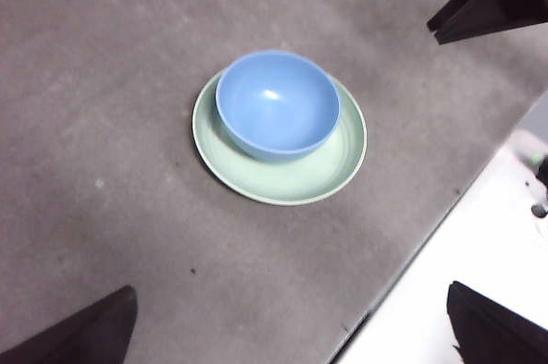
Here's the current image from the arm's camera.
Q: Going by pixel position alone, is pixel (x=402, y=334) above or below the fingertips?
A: In the frame, pixel (x=402, y=334) is below the fingertips.
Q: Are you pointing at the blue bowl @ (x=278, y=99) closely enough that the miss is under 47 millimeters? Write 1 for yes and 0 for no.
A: 1
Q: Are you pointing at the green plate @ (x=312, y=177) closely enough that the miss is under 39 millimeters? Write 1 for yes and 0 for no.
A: 0
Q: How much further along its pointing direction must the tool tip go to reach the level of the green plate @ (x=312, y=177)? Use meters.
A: Around 0.351 meters forward.
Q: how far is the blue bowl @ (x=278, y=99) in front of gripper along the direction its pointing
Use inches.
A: Looks like 16.6 inches.
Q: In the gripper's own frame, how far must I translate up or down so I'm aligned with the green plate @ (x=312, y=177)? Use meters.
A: It's 0.079 meters down.
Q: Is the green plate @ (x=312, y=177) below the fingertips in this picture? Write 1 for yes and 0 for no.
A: 0.
